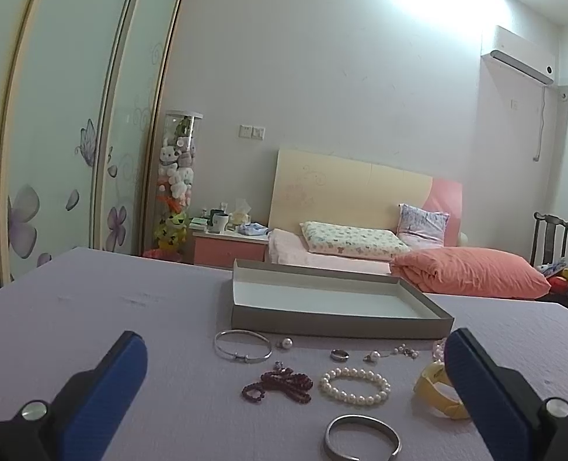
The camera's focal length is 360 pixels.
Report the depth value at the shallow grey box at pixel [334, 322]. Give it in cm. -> 45.7 cm
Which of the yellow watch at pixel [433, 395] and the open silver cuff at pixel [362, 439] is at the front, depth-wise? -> the open silver cuff
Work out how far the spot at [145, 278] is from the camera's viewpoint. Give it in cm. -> 56.0 cm
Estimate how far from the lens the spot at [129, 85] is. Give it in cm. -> 170.4 cm
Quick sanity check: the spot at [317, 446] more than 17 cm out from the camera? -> yes
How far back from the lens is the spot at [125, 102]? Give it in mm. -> 1693 mm
